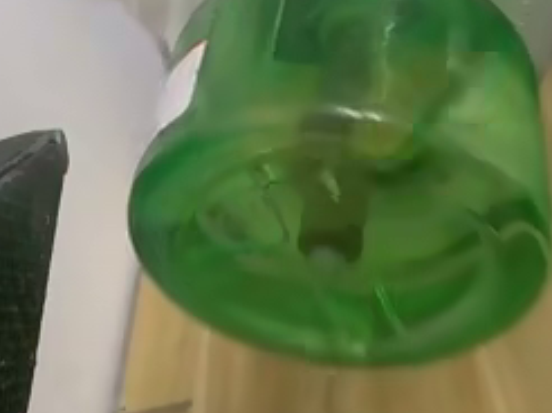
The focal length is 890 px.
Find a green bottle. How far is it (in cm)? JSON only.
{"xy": [342, 194], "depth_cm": 9.2}
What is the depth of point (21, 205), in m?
0.08
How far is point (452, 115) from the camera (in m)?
0.09
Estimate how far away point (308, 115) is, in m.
0.09
